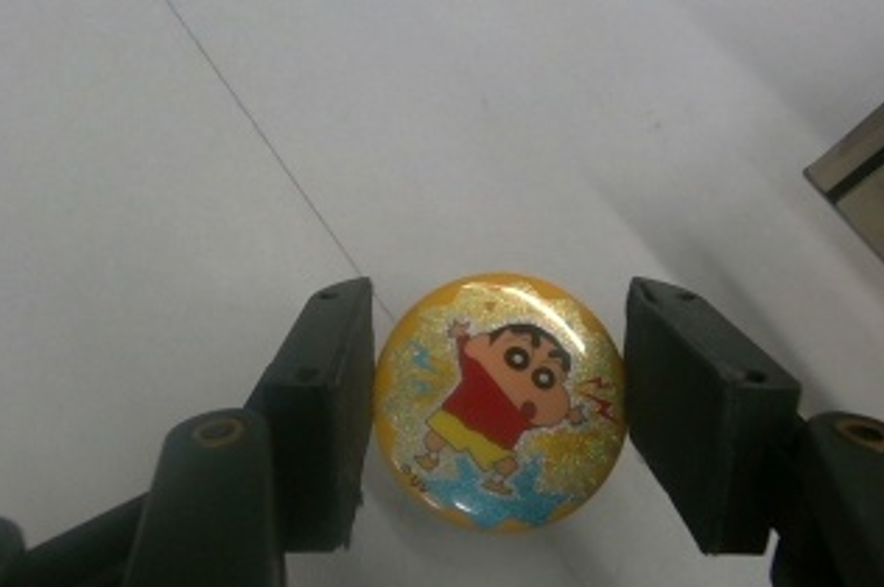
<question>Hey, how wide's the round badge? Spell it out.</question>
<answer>three centimetres</answer>
